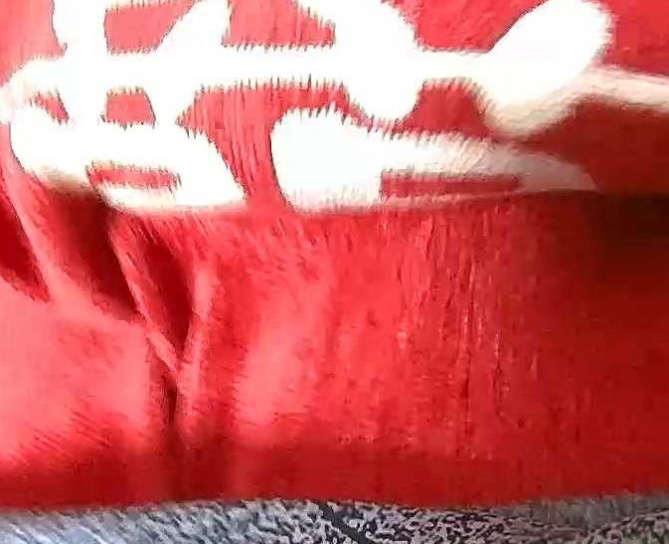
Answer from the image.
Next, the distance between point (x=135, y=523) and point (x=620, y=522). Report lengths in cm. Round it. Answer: roughly 11 centimeters
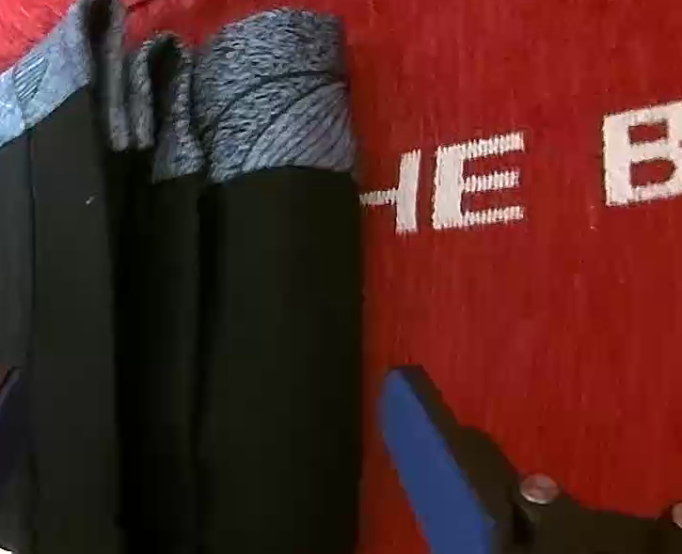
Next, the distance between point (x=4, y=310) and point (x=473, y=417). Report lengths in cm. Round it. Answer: roughly 15 centimeters
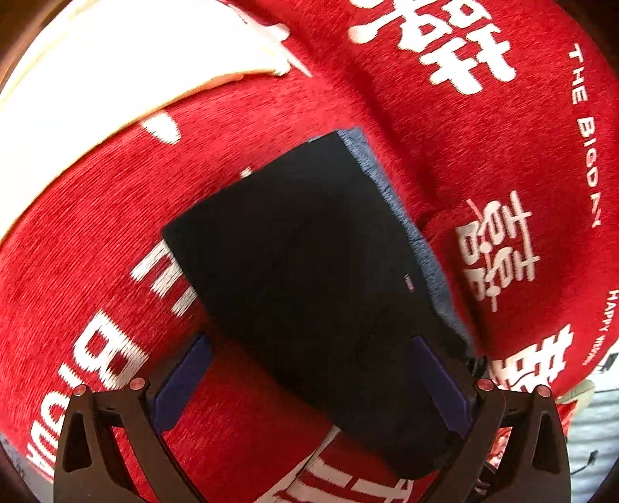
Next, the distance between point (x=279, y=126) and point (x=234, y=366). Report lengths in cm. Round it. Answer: roughly 23 centimeters
